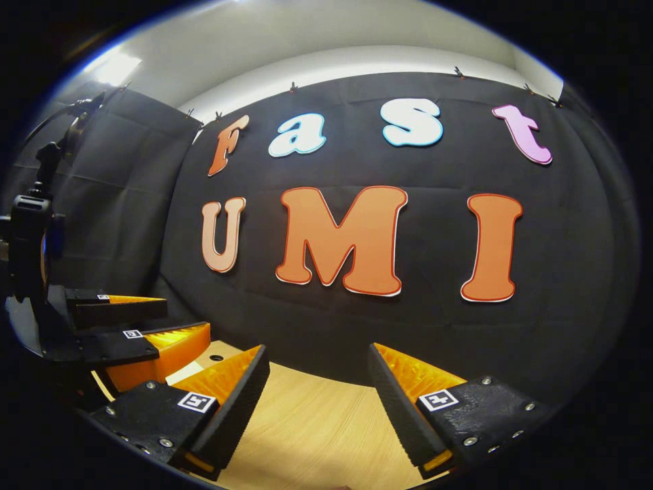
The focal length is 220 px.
Prompt: Of the spot at pixel (137, 203) and the spot at pixel (470, 367), which lies nearer to the camera? Reply in plain English.
Response: Measured from the camera, the closer of the spot at pixel (137, 203) and the spot at pixel (470, 367) is the spot at pixel (470, 367).

Prompt: Of the spot at pixel (271, 171) and the spot at pixel (437, 190), which lies nearer to the camera? Reply in plain English.
Response: Measured from the camera, the closer of the spot at pixel (271, 171) and the spot at pixel (437, 190) is the spot at pixel (437, 190).

Prompt: Of the black cloth wall @ (354, 327) and the spot at pixel (198, 133), which lies nearer to the camera? Reply in plain English.
Response: Measured from the camera, the closer of the black cloth wall @ (354, 327) and the spot at pixel (198, 133) is the black cloth wall @ (354, 327).

Prompt: From where this photo was taken, how far away is the spot at pixel (449, 123)? Roughly is fine. Reply in plain English.
Response: From the viewpoint of this photo, the spot at pixel (449, 123) is 47 cm away.

Prompt: does the spot at pixel (353, 204) sit further than 100 cm away from the lens
Response: No

Prompt: Estimate the distance that separates the spot at pixel (353, 204) and the spot at pixel (271, 171). Roughly is fine. Reply in plain English.
Response: The real-world distance between the spot at pixel (353, 204) and the spot at pixel (271, 171) is approximately 34 cm.

Prompt: Measure the black cloth wall @ (354, 327) to the spot at pixel (470, 367), straight line. Roughly is fine. Reply in plain English.
Response: From the black cloth wall @ (354, 327) to the spot at pixel (470, 367) it is 38 cm.

